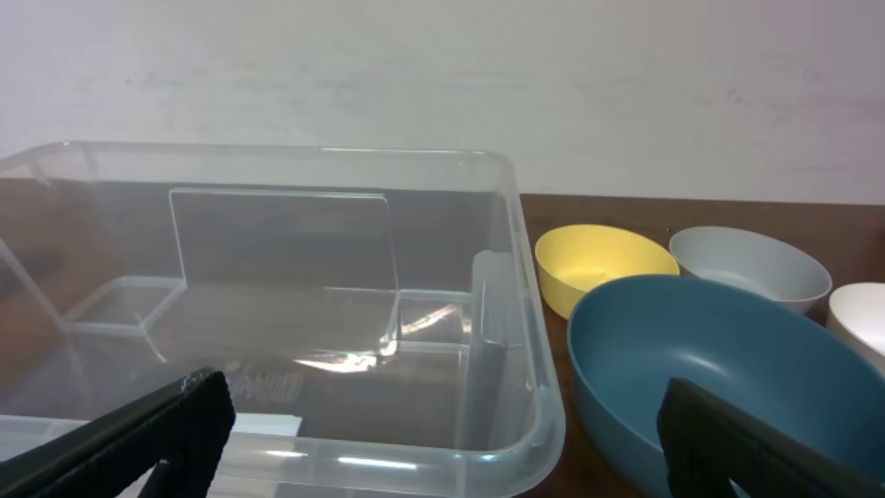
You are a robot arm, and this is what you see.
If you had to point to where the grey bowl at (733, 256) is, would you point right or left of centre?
Right
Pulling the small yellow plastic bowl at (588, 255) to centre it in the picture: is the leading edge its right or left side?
Left
